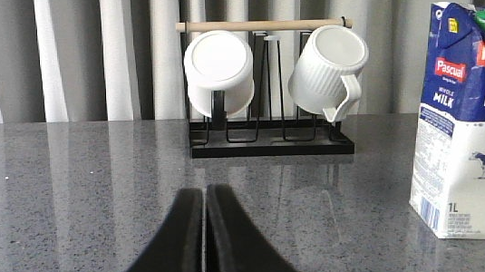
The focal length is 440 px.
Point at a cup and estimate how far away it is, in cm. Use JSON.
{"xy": [324, 84], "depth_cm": 56.1}
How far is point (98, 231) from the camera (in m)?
0.418
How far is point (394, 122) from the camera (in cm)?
73.9
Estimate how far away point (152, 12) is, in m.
0.733
